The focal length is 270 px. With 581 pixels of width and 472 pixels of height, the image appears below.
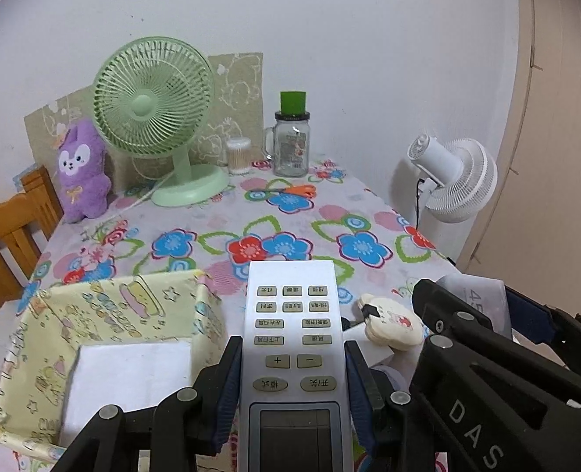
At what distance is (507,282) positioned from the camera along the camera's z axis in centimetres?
97.9

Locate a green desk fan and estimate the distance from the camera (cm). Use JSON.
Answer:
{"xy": [157, 114], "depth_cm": 34.7}

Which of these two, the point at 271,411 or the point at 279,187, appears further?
the point at 279,187

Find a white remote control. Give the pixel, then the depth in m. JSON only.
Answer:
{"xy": [294, 363], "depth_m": 0.099}

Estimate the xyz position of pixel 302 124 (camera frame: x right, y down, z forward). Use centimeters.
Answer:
(2.5, -23.2, 52.5)

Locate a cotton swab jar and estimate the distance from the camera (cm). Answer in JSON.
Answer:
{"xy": [239, 155], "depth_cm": 58.1}

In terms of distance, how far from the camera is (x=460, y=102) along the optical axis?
0.76 meters

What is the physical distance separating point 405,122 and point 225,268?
28.98 inches

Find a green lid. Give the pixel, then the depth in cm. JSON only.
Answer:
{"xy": [293, 102], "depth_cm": 49.6}

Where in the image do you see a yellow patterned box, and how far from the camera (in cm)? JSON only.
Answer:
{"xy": [69, 320], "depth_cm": 20.2}

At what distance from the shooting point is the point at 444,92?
0.72 meters

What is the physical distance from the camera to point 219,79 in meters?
0.53

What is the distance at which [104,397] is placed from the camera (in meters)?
0.18

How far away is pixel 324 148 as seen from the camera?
73.0cm

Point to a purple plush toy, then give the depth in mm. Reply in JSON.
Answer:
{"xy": [80, 171], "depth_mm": 427}

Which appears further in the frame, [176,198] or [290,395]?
[176,198]

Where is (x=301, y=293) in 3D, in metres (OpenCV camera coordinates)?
(0.005, 0.027, 0.122)

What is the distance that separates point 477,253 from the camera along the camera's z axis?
1.15 m

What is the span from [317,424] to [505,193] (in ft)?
4.33

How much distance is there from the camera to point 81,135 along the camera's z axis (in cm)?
43.0

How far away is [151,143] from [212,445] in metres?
0.44

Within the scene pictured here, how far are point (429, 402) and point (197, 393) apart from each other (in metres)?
0.07
